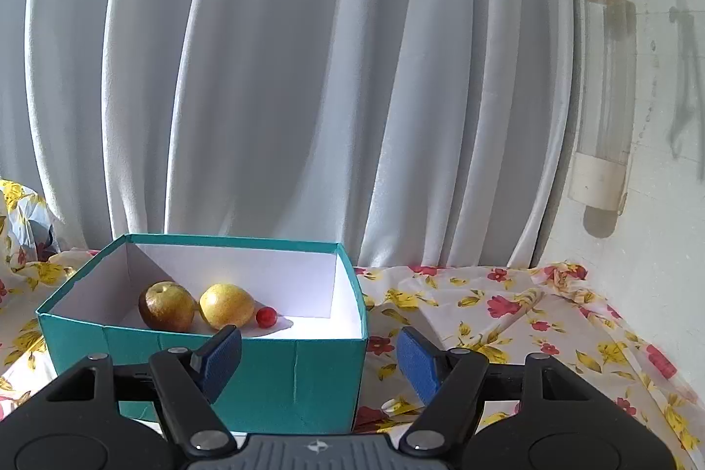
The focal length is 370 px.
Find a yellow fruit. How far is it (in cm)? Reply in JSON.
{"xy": [227, 304], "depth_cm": 42.2}
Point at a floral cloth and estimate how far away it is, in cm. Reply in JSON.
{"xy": [499, 312], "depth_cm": 52.5}
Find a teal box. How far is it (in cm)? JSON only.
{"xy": [297, 379], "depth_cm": 27.3}
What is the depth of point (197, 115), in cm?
51.3
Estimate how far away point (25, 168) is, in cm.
53.2
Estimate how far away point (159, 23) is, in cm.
45.7
